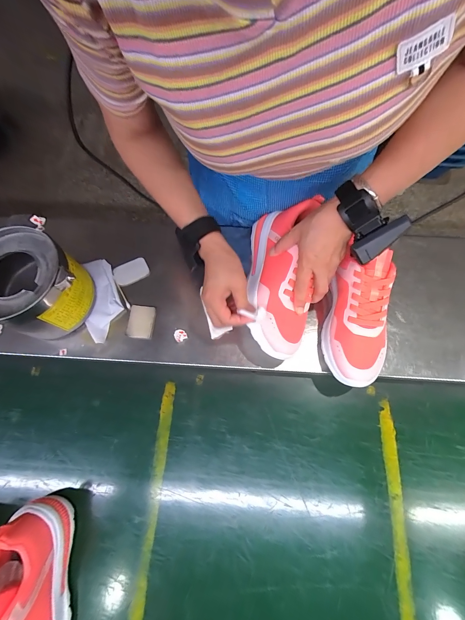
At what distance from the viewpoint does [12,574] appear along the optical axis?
32.4 centimetres

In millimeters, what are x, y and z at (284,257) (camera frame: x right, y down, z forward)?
(75, -76, 391)

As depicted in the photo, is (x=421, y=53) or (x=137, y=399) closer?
(x=421, y=53)

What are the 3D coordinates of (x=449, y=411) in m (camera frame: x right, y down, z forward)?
(0.345, 0.162, 0.431)

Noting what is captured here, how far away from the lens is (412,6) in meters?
0.16

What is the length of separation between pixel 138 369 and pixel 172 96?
1.238 feet

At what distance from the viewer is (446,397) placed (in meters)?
0.44

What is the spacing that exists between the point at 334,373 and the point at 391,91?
32.3 centimetres

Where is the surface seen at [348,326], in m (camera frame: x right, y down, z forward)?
(0.167, 0.023, 0.389)

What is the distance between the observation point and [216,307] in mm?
364

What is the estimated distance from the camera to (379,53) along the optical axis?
175mm

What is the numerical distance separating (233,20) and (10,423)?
56.8 centimetres

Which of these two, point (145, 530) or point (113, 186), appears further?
point (113, 186)

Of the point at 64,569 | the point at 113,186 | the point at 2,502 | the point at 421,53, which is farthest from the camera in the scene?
the point at 113,186

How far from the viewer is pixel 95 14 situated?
7.30 inches

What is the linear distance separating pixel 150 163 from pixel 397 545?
0.61 metres

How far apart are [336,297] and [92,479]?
18.37 inches

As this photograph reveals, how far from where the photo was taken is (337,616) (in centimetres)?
34.4

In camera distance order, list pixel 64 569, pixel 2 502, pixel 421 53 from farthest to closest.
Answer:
pixel 2 502, pixel 64 569, pixel 421 53

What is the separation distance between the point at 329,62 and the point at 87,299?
42.4cm

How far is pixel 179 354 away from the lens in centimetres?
43.4

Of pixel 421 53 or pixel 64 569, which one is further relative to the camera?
pixel 64 569

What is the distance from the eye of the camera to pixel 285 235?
38.1 centimetres
